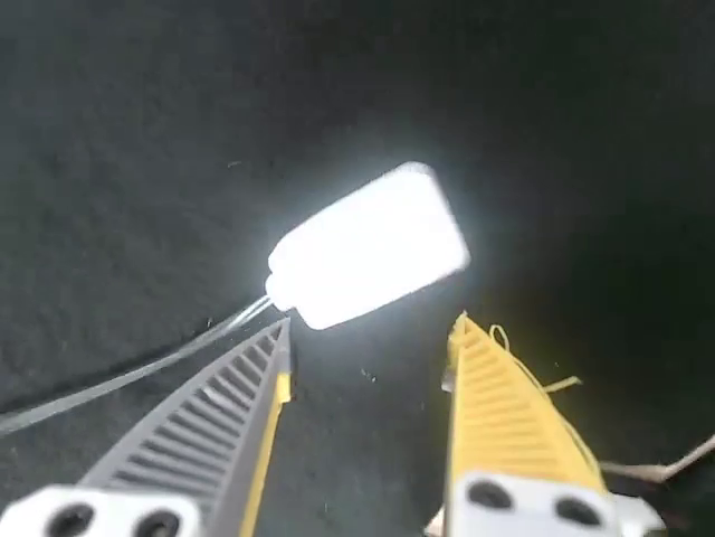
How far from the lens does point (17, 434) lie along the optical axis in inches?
7.54

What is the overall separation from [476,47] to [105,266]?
136 mm

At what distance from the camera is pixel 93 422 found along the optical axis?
0.188 m

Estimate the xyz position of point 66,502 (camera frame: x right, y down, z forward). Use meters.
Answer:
(-0.038, 0.033, 0.070)

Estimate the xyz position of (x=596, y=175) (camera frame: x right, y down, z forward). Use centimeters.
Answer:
(7.5, -2.6, 15.2)

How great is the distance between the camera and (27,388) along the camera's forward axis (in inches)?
7.33

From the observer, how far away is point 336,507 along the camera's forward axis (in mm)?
191

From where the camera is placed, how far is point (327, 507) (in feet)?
0.629

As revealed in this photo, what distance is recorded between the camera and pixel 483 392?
3.85 inches

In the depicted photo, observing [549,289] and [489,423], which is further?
[549,289]

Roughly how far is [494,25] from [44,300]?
169 millimetres

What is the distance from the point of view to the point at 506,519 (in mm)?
68

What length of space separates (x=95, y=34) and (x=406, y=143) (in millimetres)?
98

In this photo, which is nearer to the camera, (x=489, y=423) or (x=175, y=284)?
(x=489, y=423)

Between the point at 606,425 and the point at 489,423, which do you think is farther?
the point at 606,425

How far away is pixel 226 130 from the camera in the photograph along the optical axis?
0.513ft

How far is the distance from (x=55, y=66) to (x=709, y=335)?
0.725ft
